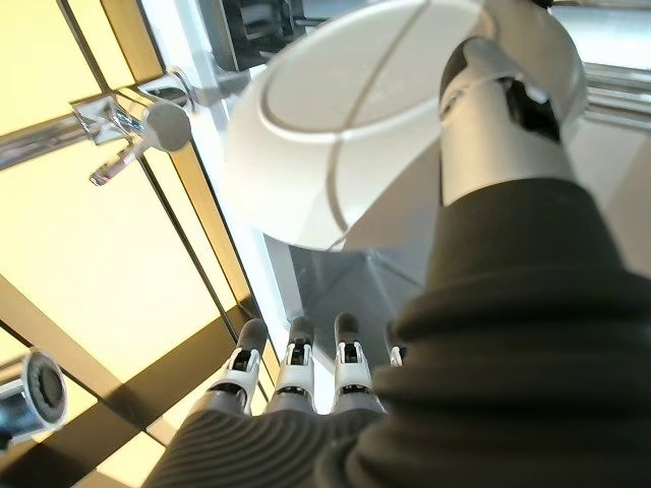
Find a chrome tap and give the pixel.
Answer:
[132, 132]

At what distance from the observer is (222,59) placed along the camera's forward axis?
28.2cm

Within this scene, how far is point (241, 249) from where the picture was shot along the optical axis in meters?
0.523

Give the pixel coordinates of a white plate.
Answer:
(346, 113)

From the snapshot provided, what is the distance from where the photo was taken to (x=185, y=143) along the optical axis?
27.6 cm

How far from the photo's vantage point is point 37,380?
15.7cm

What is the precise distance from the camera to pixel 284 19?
271 mm

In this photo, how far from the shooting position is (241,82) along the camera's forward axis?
311mm

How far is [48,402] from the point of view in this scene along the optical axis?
16.0 centimetres
